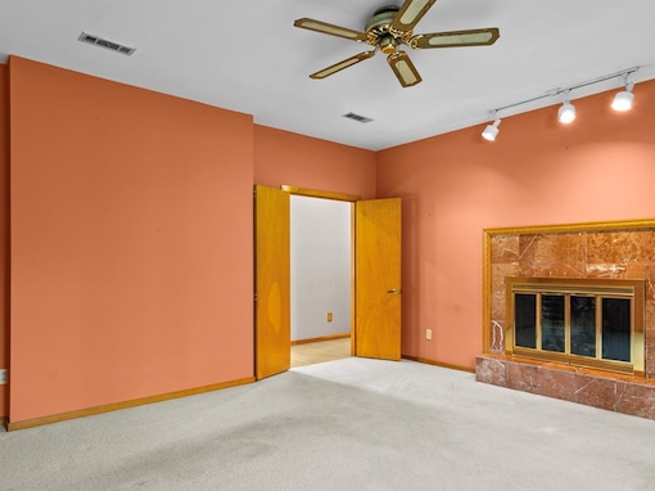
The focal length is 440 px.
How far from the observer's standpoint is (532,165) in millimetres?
4652

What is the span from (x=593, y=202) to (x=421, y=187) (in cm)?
190

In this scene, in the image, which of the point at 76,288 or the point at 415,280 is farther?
the point at 415,280

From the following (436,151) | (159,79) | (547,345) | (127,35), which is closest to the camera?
(127,35)

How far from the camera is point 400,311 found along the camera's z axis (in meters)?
5.59

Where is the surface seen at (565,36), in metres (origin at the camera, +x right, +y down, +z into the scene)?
(1.63, -1.43, 3.20)

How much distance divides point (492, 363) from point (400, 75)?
2943mm

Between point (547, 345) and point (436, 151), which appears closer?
point (547, 345)

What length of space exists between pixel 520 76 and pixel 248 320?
3.32m

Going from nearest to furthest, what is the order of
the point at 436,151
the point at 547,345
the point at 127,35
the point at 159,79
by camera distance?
the point at 127,35, the point at 159,79, the point at 547,345, the point at 436,151

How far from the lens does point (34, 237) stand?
10.6 ft

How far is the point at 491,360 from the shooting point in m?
4.53

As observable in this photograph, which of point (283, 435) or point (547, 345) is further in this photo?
point (547, 345)

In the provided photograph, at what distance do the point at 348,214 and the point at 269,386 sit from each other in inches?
152

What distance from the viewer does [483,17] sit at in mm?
2929

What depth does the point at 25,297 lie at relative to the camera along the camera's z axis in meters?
3.17

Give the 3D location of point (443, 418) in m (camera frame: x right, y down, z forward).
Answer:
(0.91, 1.37, 3.53)

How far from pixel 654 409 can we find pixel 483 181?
2.59 metres

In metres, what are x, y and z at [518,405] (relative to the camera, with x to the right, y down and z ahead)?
(1.63, 1.38, 3.88)

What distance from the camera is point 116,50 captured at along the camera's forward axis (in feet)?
10.5

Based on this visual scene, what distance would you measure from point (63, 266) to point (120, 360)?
35.5 inches

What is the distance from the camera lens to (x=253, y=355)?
4576 millimetres

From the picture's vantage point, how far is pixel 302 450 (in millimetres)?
2874
